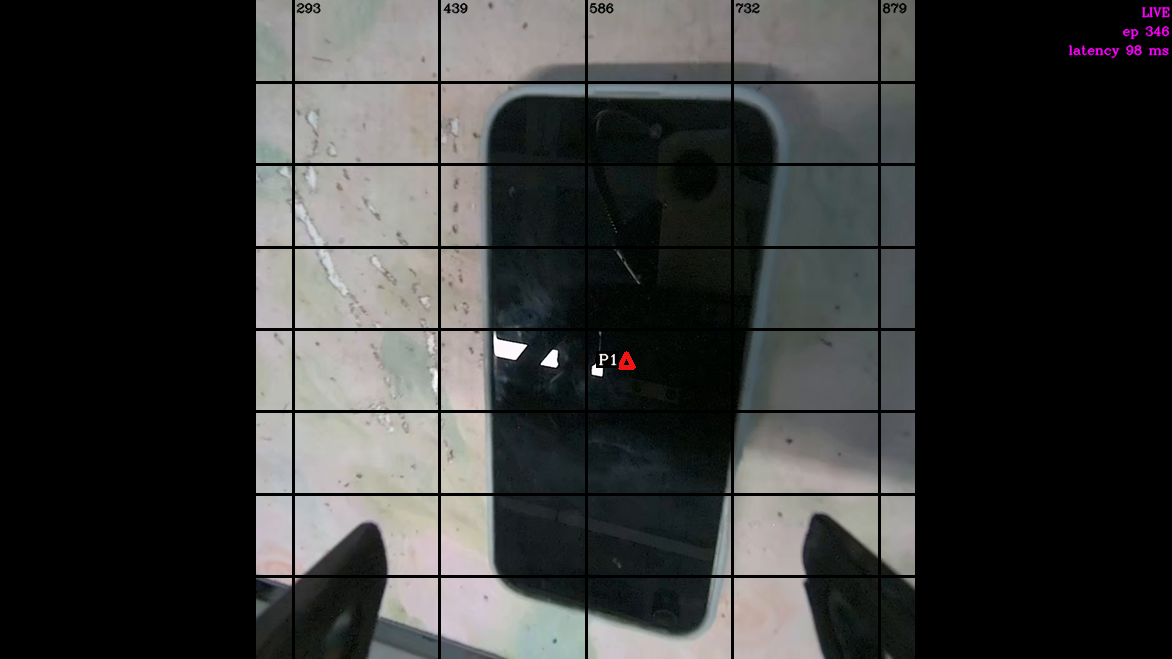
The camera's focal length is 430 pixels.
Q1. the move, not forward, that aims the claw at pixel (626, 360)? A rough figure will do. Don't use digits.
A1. One centimetre to the right, then two centimetres up

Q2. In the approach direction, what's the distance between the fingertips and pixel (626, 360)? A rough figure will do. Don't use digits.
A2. Three centimetres

